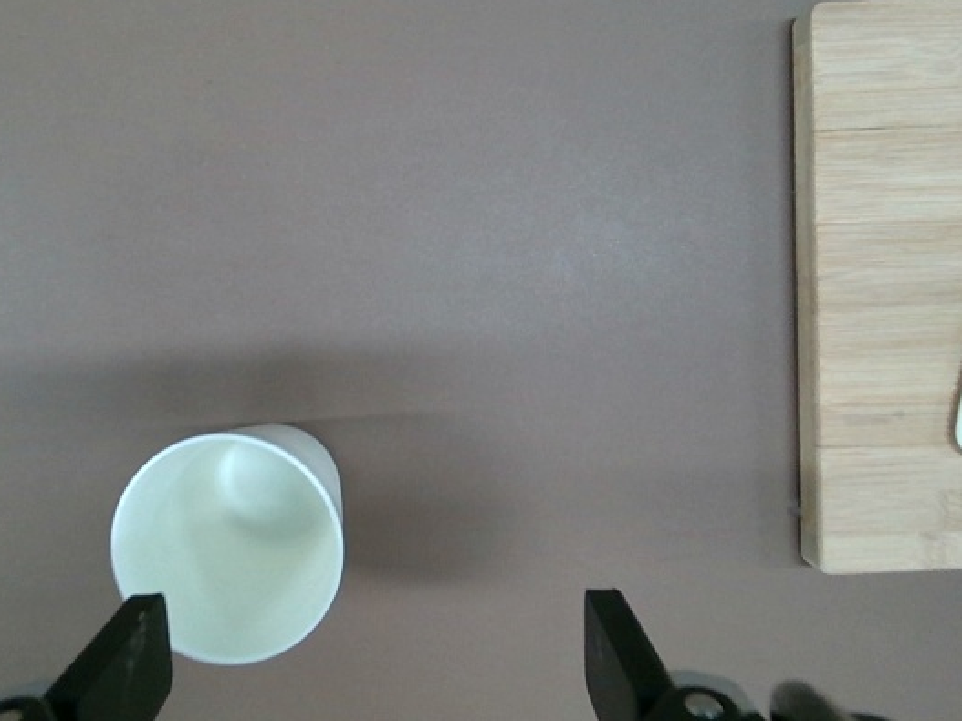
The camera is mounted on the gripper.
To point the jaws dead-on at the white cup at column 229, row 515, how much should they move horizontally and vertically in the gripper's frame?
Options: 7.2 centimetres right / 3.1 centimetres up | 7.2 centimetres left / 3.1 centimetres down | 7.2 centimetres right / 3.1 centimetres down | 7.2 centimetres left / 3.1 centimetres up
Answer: 7.2 centimetres left / 3.1 centimetres down
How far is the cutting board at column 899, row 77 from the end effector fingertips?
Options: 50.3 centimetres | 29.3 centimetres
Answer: 29.3 centimetres
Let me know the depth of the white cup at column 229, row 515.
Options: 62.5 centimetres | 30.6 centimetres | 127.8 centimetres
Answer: 30.6 centimetres
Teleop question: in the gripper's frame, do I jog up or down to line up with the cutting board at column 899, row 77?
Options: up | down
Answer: up
